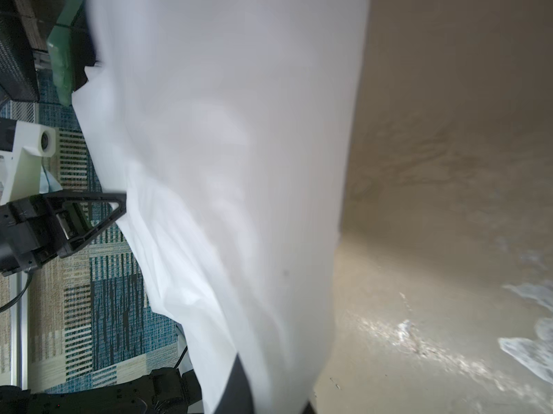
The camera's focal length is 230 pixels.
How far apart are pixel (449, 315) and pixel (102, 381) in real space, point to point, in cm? approx 93.9 cm
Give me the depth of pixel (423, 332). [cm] I'd say 20.9 cm.
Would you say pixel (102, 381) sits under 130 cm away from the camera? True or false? True.
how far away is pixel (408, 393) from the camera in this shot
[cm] Somewhere near 22.1 cm.
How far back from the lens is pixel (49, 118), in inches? 24.4 in or so.
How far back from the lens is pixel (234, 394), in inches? Estimated at 2.4 in.
